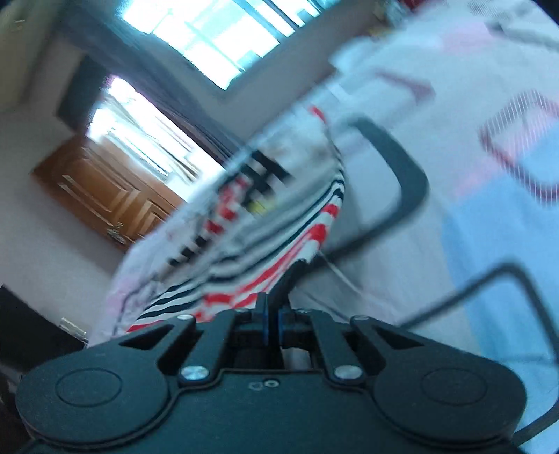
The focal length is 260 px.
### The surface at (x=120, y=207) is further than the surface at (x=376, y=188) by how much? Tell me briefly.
About 1.80 m further away.

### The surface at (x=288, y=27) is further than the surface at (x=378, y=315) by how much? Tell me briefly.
About 1.40 m further away.

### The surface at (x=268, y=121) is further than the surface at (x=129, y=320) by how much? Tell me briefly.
About 1.39 m further away.

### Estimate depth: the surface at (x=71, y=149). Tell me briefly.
Estimated at 1.78 m.

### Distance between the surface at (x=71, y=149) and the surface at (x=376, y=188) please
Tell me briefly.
About 2.68 m apart.

